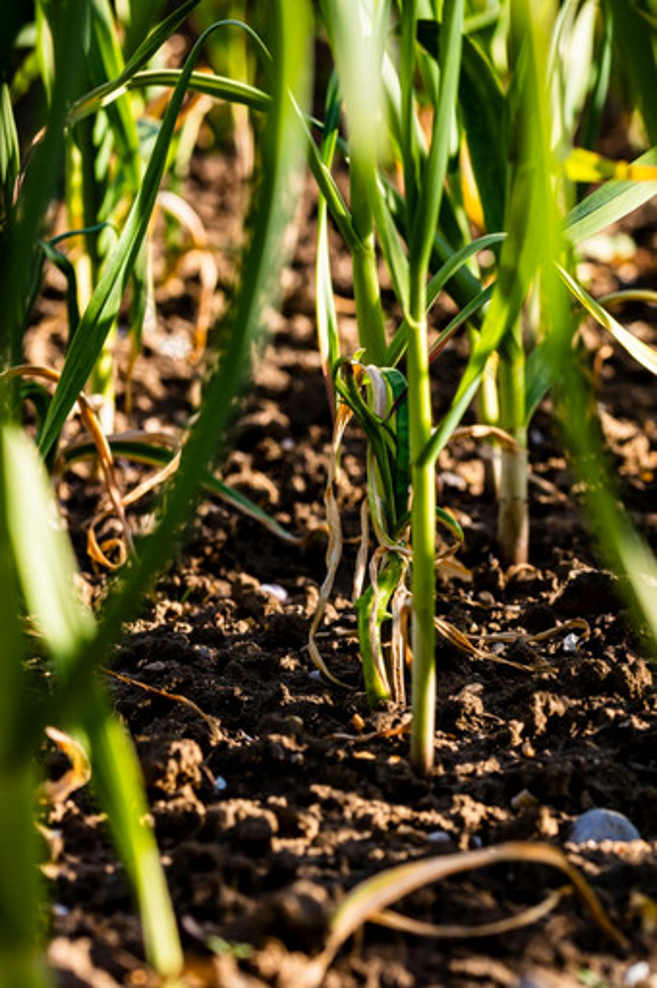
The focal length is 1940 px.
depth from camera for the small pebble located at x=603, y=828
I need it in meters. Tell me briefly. 0.721m.
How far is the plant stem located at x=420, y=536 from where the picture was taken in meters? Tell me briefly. Roughly 0.707m from the viewpoint.
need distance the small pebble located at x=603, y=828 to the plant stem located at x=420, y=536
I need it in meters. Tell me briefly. Straight line: 0.129m.
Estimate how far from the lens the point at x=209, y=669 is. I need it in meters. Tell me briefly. Estimated at 0.853m.
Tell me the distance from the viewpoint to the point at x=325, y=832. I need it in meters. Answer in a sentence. The point at x=325, y=832 sits about 0.716m away.
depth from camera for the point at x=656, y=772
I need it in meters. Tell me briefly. Looks like 0.761m.
